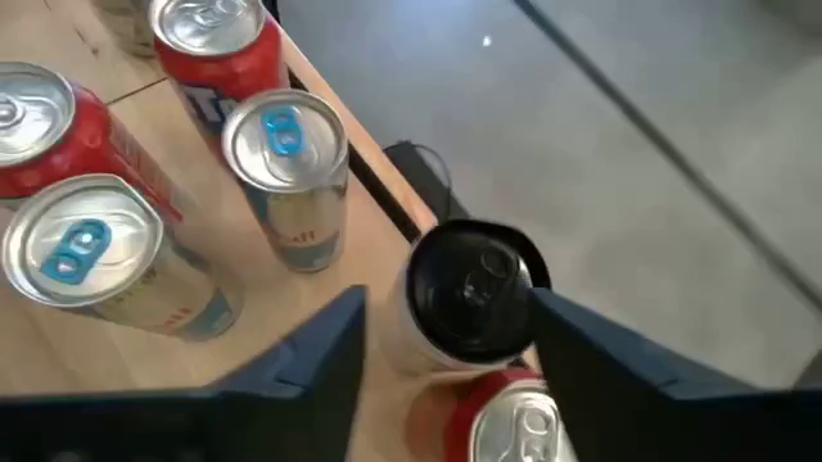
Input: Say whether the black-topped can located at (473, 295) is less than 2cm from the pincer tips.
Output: No
